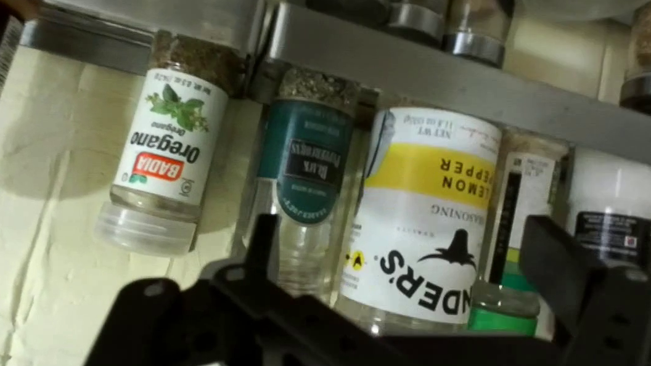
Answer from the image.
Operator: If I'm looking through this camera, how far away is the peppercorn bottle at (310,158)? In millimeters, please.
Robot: The camera is separated from the peppercorn bottle at (310,158) by 213 millimeters.
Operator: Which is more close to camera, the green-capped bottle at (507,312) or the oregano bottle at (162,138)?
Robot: Measured from the camera, the closer of the green-capped bottle at (507,312) and the oregano bottle at (162,138) is the oregano bottle.
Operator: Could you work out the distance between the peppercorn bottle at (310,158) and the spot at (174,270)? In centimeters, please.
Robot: Straight-line distance, the peppercorn bottle at (310,158) to the spot at (174,270): 11 centimeters.
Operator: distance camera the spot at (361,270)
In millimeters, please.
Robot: Looking through the camera, the spot at (361,270) is about 217 millimeters away.
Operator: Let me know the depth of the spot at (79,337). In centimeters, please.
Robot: The estimated depth of the spot at (79,337) from the camera is 24 centimeters.
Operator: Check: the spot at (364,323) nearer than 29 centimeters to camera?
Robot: Yes
